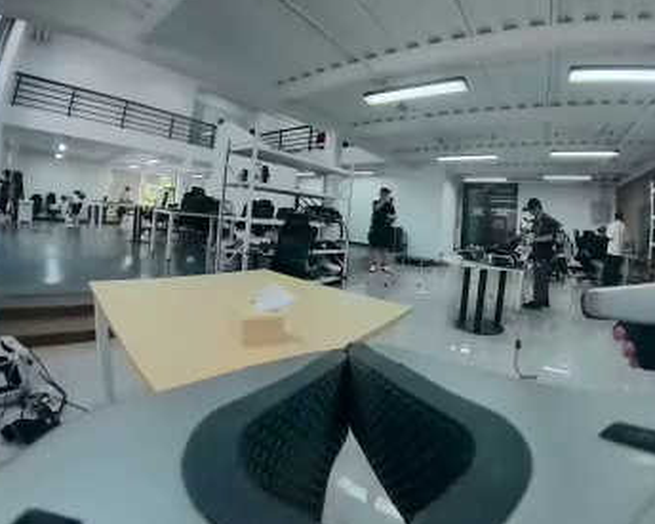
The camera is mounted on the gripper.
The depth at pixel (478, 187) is 18 ft.
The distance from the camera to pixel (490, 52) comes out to 6 ft.
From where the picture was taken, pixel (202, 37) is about 7 ft away.
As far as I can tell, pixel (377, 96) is 9 ft from the camera.
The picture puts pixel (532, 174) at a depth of 16 ft.
